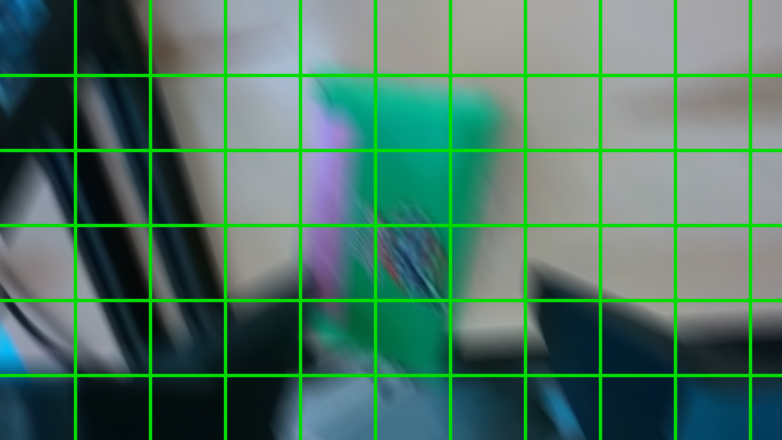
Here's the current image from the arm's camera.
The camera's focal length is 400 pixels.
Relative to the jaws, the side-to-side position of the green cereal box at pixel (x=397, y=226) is 0.009 meters left.
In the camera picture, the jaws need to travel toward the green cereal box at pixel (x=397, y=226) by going up.
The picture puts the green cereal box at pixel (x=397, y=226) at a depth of 0.099 meters.
